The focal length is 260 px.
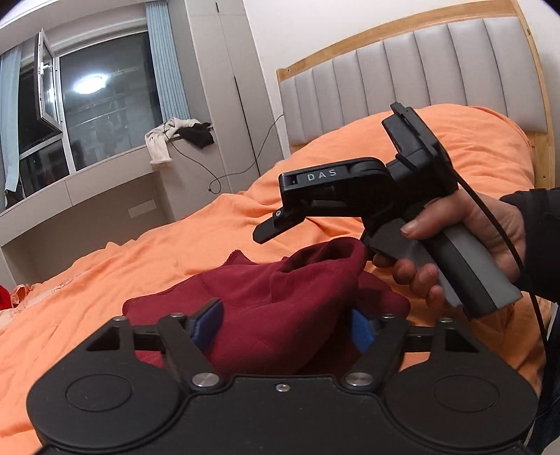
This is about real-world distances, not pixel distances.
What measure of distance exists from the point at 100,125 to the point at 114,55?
78.6 cm

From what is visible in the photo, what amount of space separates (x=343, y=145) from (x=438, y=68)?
58.9cm

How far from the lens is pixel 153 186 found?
201.5cm

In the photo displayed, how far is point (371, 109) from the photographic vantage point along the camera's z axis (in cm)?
101.9

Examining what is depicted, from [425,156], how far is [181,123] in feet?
6.340

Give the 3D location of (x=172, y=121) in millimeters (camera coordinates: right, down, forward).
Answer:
(-874, -935, 1715)

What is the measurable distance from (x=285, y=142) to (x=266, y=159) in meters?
0.207

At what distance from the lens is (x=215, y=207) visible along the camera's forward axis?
66.2cm

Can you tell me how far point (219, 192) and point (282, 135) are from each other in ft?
2.272

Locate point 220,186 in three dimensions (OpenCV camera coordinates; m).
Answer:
(-0.486, -0.419, 1.840)

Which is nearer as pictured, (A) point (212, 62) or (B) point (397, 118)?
(B) point (397, 118)

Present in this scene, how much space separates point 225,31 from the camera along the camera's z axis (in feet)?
5.236

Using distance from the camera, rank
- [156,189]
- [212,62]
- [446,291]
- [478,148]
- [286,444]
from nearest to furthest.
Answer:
1. [286,444]
2. [446,291]
3. [478,148]
4. [212,62]
5. [156,189]

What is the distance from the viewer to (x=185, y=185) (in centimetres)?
169.4

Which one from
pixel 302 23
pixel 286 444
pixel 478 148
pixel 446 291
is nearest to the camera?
pixel 286 444

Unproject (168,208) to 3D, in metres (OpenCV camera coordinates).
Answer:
(-0.859, -0.261, 1.758)

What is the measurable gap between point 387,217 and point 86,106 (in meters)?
2.794

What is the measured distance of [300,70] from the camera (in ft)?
4.290

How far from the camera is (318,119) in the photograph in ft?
4.255

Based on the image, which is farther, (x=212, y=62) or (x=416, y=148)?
(x=212, y=62)

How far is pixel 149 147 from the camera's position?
4.865 ft

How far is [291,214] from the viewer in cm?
21.6
